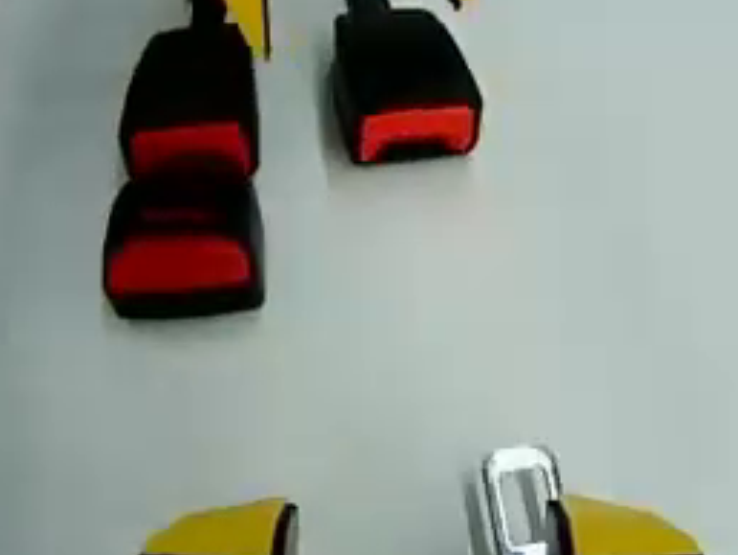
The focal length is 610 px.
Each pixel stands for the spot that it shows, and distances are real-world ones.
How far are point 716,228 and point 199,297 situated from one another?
0.210 metres

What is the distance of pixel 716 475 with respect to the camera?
0.583ft

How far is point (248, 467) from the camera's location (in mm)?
177

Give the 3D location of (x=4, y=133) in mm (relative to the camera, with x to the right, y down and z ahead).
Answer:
(-173, -66, 246)

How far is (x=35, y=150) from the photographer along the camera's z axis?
9.47 inches

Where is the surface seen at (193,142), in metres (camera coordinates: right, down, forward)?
(-0.062, -0.047, 0.207)

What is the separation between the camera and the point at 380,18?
9.62 inches

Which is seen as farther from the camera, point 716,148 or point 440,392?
point 716,148

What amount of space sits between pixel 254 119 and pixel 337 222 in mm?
50

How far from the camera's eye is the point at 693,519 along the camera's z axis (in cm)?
17.0

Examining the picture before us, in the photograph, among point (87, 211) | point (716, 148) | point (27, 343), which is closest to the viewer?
point (27, 343)

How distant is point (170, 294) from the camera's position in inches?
7.36

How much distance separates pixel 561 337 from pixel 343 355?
0.075 meters

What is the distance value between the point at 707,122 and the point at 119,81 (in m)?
0.292

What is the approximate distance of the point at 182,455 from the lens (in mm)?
177

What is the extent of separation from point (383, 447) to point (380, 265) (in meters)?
0.066

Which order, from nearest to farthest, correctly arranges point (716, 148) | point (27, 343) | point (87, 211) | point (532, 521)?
point (532, 521)
point (27, 343)
point (87, 211)
point (716, 148)

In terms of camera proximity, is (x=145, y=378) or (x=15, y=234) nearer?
(x=145, y=378)

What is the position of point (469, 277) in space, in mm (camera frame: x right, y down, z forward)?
(36, 0, 216)

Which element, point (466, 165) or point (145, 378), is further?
point (466, 165)

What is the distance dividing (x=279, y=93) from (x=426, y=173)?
0.077 metres

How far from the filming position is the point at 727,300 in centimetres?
21.6

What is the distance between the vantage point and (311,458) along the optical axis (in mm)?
179
